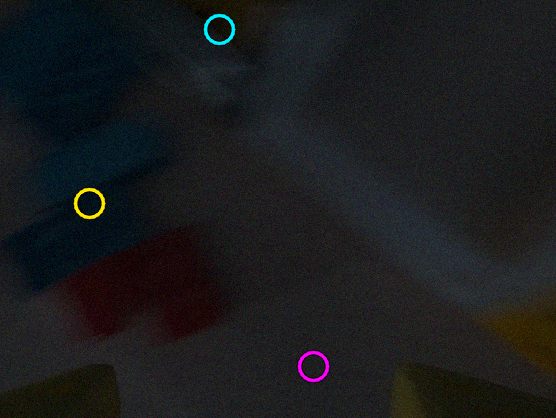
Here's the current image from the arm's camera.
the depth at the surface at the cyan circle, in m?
0.216 metres.
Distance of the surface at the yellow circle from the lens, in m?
0.206 metres.
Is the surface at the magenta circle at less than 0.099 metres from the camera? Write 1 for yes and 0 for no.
0
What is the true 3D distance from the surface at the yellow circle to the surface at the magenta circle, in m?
0.131 metres.
